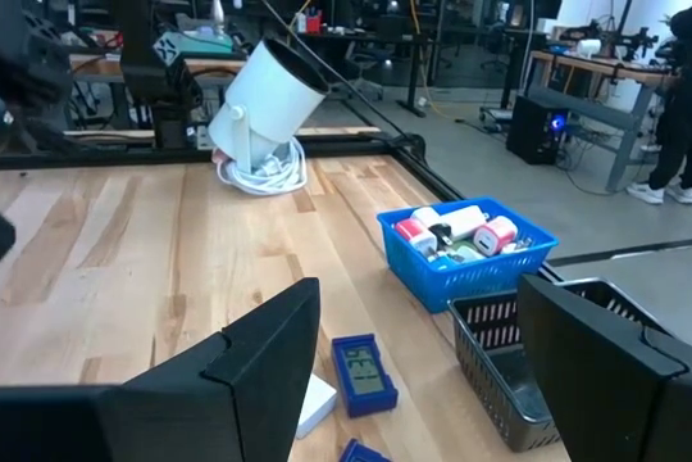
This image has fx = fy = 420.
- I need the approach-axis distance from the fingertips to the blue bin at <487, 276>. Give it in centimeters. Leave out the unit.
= 24.7
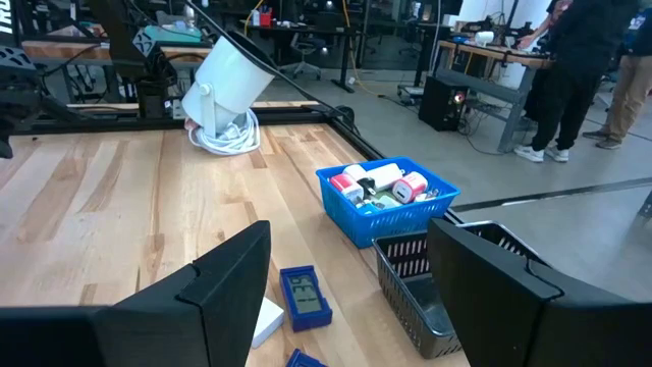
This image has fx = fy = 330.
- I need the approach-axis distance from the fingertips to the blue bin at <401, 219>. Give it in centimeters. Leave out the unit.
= 24.7
